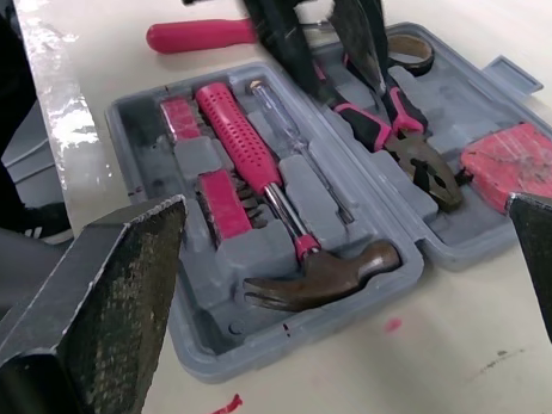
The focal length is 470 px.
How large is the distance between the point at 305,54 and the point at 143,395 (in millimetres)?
154

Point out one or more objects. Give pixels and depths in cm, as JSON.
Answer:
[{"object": "pink-handled screwdriver", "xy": [202, 36], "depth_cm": 37.6}, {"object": "pliers", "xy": [404, 140], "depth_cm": 27.7}, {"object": "hammer", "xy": [320, 275], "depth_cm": 22.1}, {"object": "tape roll", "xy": [422, 51], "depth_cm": 33.7}, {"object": "red tape measure", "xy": [520, 164], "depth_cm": 25.6}]

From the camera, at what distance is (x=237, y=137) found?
0.925 feet

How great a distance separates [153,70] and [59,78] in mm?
74

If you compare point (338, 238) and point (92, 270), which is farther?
point (338, 238)

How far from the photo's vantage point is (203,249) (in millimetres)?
240

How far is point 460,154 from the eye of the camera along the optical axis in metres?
0.273

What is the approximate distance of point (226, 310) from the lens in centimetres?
22.1

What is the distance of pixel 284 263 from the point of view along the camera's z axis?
23.3cm

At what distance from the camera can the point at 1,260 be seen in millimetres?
371

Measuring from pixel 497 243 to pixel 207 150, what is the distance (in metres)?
0.167

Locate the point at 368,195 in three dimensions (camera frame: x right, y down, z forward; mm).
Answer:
(50, -6, 249)

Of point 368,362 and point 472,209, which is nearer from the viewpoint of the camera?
point 368,362

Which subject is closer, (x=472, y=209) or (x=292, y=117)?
(x=472, y=209)

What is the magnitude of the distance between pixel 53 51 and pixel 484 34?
36.4cm

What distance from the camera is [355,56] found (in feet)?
0.845

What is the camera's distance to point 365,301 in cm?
21.1

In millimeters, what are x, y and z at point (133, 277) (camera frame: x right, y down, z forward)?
(-22, 11, 74)
